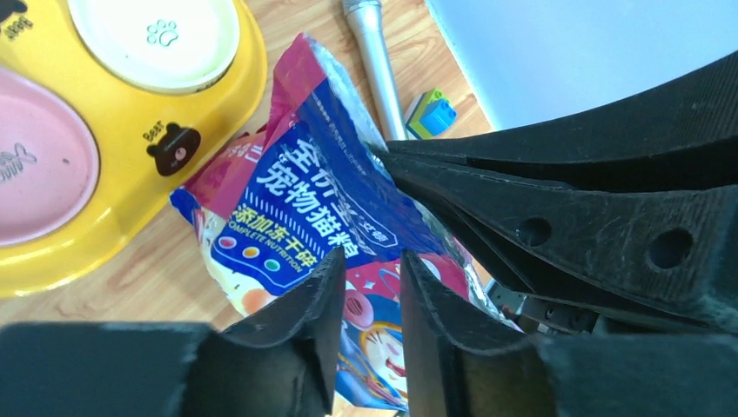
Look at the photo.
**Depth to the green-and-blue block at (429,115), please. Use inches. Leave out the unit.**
18.8

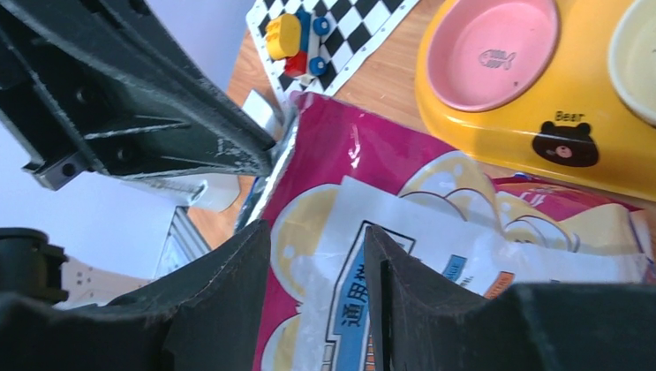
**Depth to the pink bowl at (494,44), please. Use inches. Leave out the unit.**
15.0

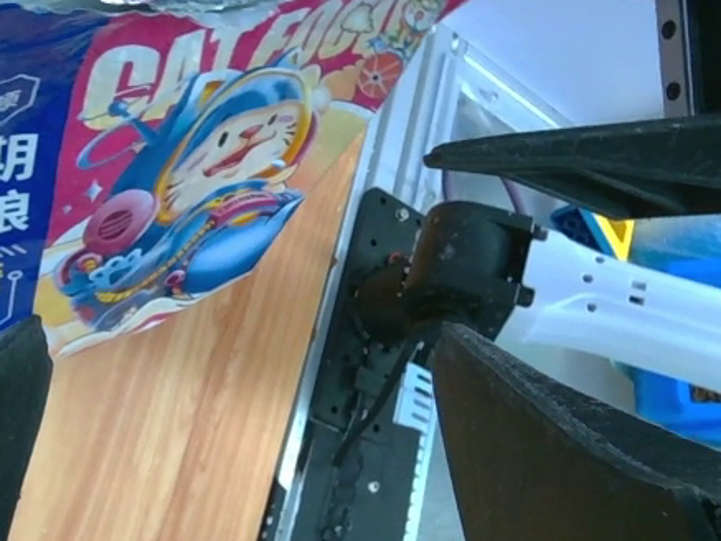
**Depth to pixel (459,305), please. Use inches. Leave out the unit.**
18.0

